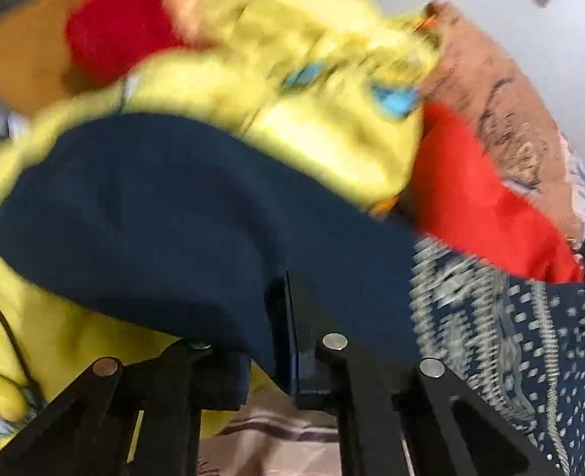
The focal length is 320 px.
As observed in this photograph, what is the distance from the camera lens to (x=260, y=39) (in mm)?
206

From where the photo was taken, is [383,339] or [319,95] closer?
[383,339]

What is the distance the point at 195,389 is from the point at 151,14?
0.823 ft

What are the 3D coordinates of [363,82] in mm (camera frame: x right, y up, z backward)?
(52, 107, -196)

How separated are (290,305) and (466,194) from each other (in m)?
0.21

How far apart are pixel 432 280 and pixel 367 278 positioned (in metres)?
0.05

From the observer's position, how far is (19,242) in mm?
106

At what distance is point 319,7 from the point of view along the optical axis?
0.21 m

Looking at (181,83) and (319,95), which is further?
(319,95)

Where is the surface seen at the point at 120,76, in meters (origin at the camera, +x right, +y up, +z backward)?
(-0.125, 0.116, -0.181)

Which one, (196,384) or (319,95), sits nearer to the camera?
(196,384)

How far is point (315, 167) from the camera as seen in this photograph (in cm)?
17.7

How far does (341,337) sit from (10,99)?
12.86 inches

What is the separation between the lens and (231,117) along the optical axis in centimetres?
16.2

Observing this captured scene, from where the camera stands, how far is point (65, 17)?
0.727 feet

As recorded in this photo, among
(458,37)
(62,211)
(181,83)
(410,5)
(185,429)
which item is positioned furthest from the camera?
(410,5)

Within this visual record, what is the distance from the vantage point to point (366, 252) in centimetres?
17.5

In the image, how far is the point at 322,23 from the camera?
0.679 feet

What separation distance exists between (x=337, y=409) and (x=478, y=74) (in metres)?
0.45

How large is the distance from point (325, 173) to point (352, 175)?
20 millimetres

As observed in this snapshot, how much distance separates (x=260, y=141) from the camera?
16.5 centimetres

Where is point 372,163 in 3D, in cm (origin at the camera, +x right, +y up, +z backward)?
(5.4, 4.9, -20.0)

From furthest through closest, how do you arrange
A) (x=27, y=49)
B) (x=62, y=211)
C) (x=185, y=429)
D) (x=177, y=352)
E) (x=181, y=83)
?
(x=27, y=49), (x=181, y=83), (x=62, y=211), (x=177, y=352), (x=185, y=429)
